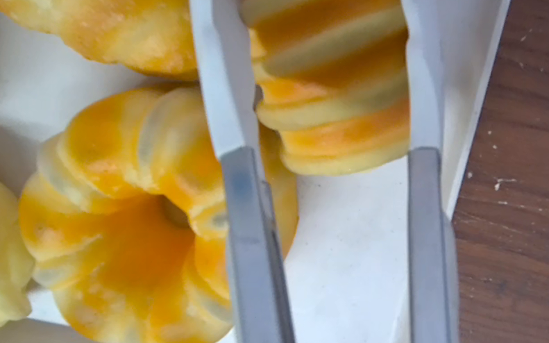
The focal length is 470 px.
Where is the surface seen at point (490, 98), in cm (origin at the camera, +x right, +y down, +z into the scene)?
(9.4, -2.9, 19.4)

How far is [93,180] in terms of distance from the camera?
0.588 feet

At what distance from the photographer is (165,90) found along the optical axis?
18.9 cm

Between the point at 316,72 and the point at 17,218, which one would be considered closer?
the point at 316,72

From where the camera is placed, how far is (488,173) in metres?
0.197

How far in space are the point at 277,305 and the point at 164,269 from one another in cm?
12.7

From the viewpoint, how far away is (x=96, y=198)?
7.26 inches

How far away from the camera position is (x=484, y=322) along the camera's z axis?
0.669 ft

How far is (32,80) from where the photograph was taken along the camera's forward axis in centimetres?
21.8

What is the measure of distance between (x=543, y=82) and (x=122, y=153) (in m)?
0.173

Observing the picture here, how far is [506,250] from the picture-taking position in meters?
0.200

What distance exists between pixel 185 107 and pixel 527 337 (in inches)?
7.07

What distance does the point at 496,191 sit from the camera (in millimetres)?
198

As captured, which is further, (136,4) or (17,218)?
(17,218)

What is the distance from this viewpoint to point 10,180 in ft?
0.732

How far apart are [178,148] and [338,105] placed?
6.1 centimetres

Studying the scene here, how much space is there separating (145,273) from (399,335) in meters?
0.121

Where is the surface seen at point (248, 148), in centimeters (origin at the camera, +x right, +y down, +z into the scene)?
(-0.4, -0.4, 8.9)

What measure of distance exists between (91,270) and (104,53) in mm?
75

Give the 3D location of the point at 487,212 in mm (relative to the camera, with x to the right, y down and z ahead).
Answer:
(97, 18, 199)
